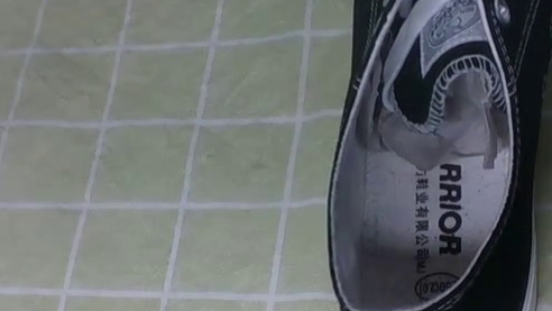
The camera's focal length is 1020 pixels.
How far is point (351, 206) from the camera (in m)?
0.36
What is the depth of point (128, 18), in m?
0.49
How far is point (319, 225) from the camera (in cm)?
41.3
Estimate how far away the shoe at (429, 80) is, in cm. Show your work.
Physical span ~ 6.4 cm
Edge pixels: (352, 69), (541, 96)
Apparent span = sqrt((541 - 352)**2 + (96 - 69)**2) = 191 px
Distance from the camera = focal length * physical span / apparent span = 1020 * 6.4 / 191 = 34.2 cm
